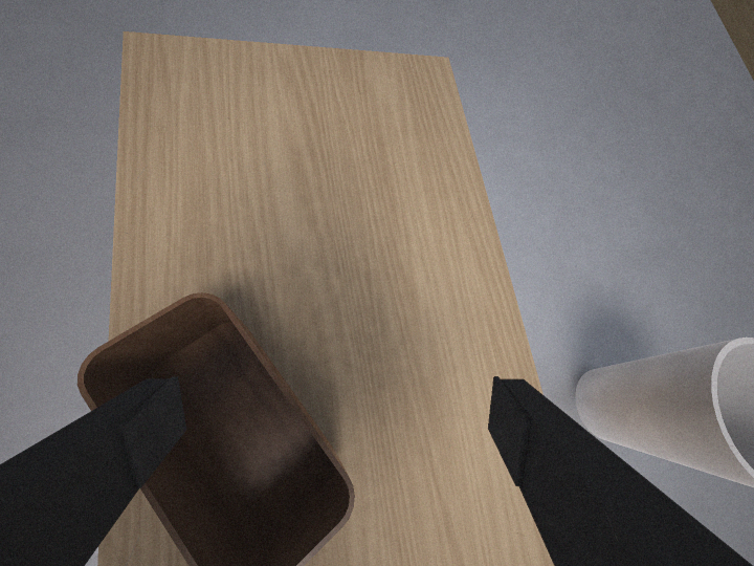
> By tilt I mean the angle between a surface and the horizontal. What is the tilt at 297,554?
About 90°
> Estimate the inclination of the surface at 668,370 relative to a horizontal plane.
About 83°
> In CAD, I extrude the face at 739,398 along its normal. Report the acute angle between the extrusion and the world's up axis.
About 83°
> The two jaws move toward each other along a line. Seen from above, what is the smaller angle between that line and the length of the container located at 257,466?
About 51°
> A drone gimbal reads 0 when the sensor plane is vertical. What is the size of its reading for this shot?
About 69°
